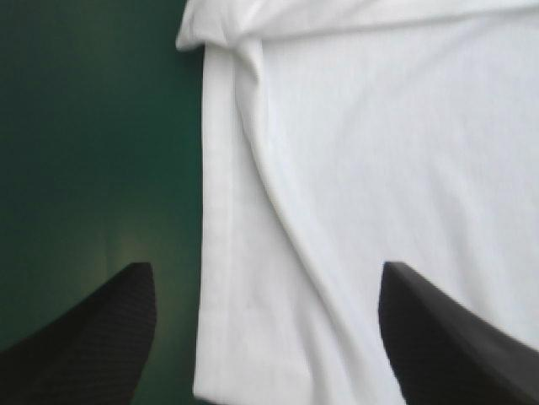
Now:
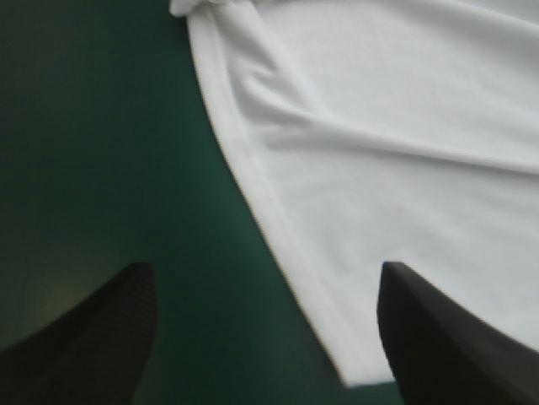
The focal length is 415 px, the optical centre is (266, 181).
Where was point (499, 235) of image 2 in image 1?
out of view
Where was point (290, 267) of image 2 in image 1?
[360, 352]
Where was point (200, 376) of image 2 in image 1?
out of view
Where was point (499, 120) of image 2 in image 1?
out of view
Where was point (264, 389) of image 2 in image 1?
out of view
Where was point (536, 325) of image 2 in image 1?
out of view
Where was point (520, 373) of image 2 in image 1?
on the gripper
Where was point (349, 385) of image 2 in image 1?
out of view
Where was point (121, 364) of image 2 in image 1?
on the gripper
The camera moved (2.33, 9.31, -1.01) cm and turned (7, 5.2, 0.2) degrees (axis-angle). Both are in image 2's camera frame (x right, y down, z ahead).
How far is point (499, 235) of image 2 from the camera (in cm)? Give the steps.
In image 1: out of view, so can't triangulate
Estimated depth ≈ 30.8 cm
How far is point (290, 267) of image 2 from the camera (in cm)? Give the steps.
In image 1: (360, 352)
Lens distortion: small
Without the rotation = (360, 352) rotated by (-7, -5.2, -0.2) degrees = (326, 411)
Shift in y = 411 − 267 = 144 px
Pixels from centre = 411 − 181 = 230 px
Depth = (focal length × move down − pixels from centre × move ahead) ÷ shift = (415 × 9.31 − 230 × (-1.01)) ÷ 144 = (3863.65 − (-232.3)) ÷ 144 = 4095.95 ÷ 144 = 28.4 cm
